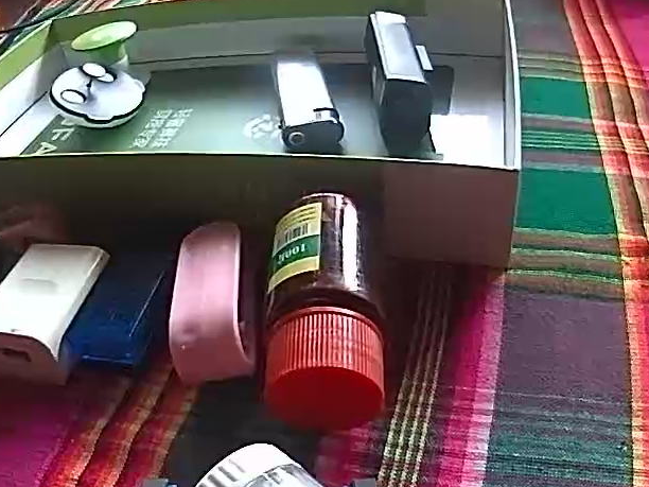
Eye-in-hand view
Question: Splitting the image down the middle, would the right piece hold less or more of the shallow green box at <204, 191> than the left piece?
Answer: Less.

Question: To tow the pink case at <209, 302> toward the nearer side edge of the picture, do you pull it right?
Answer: No.

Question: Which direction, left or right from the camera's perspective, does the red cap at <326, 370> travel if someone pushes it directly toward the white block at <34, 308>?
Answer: Left.

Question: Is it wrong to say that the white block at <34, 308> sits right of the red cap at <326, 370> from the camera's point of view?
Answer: Yes.

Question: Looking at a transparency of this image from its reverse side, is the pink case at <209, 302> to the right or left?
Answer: Right.

